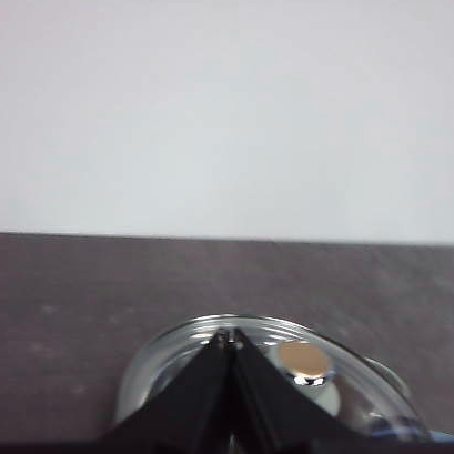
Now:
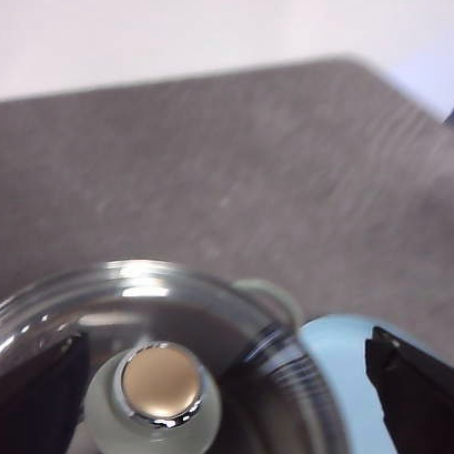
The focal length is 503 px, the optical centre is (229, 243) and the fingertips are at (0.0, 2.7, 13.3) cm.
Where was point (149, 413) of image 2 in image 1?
[294, 374]
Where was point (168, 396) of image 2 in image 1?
[307, 368]
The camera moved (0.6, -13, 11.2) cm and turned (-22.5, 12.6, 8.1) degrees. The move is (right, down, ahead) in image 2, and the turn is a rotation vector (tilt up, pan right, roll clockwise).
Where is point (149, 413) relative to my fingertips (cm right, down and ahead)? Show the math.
Same point in image 1: (294, 374)
Lens distortion: small
Without the rotation = (294, 374) rotated by (22.5, -12.6, -8.1) degrees = (185, 171)
Parallax in y = 171 - 413 = -242 px
Pixels from centre = 171 - 243 = -72 px
Depth = (focal length × move down - pixels from centre × move ahead) / parallax = (503 × (-13) - (-72) × 11.2) / (-242) = (-6539 - (-806.4)) / (-242) = -5732.6 / (-242) = 23.7 cm
Right of the camera = (x - centre x) × depth / focal length = (149 - 229) × 23.7 / 503 = -3.8 cm
Down from the camera = (y - centre y) × depth / focal length = (413 - 243) × 23.7 / 503 = 8.0 cm
From the fingertips = (right, down, depth) - fingertips = (-3.8, 8.0, 23.7) - (0.0, 2.7, 13.3) = (-3.8, 5.3, 10.4) cm
Would the fingertips close on that exact spot? no
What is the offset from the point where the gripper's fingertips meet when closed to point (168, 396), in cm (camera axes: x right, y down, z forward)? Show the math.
Same point in image 1: (307, 368)
Lens distortion: small
Without the rotation = (307, 368) rotated by (22.5, -12.6, -8.1) degrees = (197, 163)
Parallax in y = 163 - 396 = -233 px
Pixels from centre = 163 - 243 = -80 px
Depth = (focal length × move down - pixels from centre × move ahead) / parallax = (503 × (-13) - (-80) × 11.2) / (-233) = (-6539 - (-896)) / (-233) = -5643 / (-233) = 24.2 cm
Right of the camera = (x - centre x) × depth / focal length = (168 - 229) × 24.2 / 503 = -2.9 cm
Down from the camera = (y - centre y) × depth / focal length = (396 - 243) × 24.2 / 503 = 7.4 cm
From the fingertips = (right, down, depth) - fingertips = (-2.9, 7.4, 24.2) - (0.0, 2.7, 13.3) = (-2.9, 4.7, 10.9) cm
Would the fingertips close on that exact spot? no
